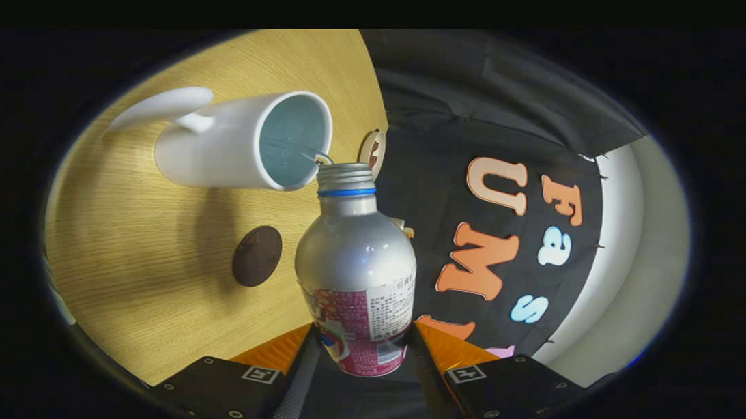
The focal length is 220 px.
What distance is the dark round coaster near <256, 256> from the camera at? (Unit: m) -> 0.269
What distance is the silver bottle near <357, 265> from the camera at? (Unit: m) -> 0.098
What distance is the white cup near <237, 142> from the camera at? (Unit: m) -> 0.086
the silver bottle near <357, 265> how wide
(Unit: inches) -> 2.5
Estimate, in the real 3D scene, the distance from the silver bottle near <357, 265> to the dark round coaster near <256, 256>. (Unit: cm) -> 21.8
